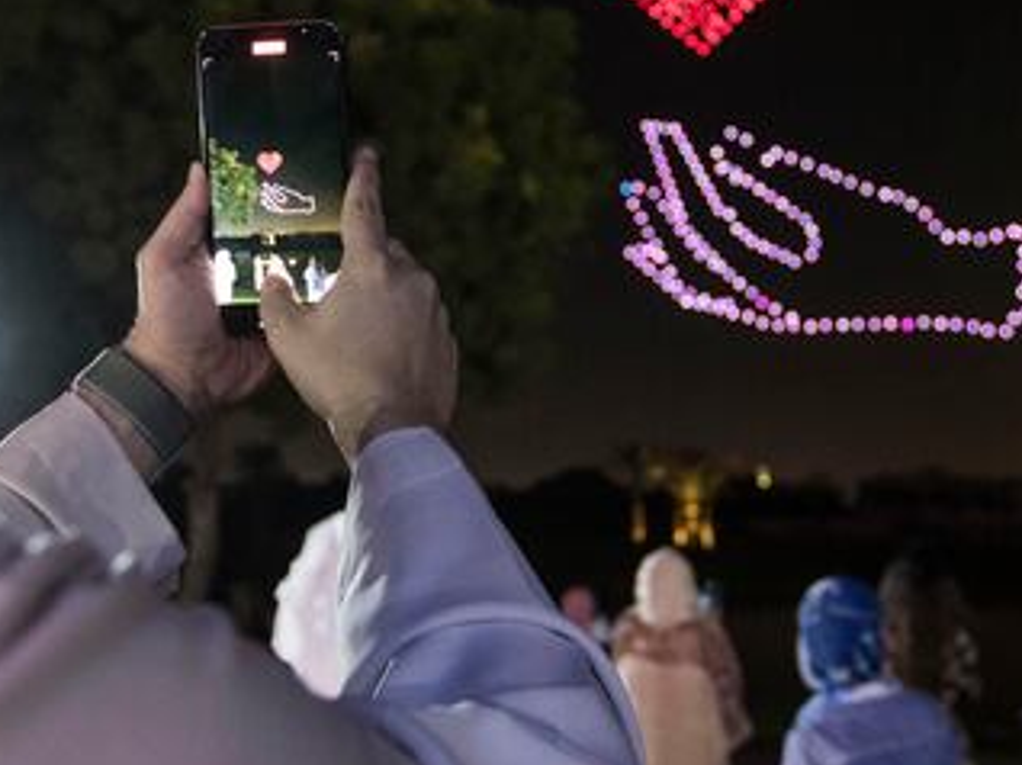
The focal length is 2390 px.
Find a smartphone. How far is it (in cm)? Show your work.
Position in the image: (274, 159)
Opposite edges: (258, 329), (277, 24)
Apparent span = √((277 - 258)² + (329 - 24)²) = 306 px
True span ≈ 15.0 cm
Distance = focal length × true span / apparent span = 2390 × 15.0 / 306 = 117.2 cm
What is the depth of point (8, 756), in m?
0.611
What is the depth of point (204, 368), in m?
1.076
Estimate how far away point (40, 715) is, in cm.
61.8
